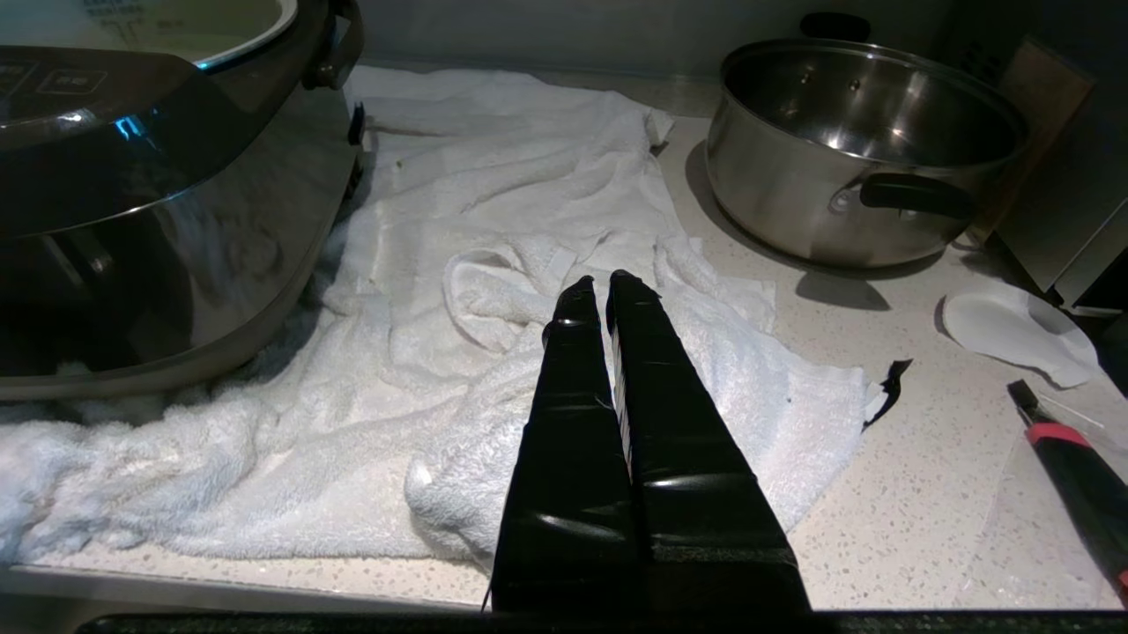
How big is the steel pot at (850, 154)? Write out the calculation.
True size ≈ 22.0 cm
Edges: (711, 126), (992, 183)
Apparent size = √((992 - 711)² + (183 - 126)²) = 287 px
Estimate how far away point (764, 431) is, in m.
0.35
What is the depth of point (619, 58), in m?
0.68
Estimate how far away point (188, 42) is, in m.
0.48
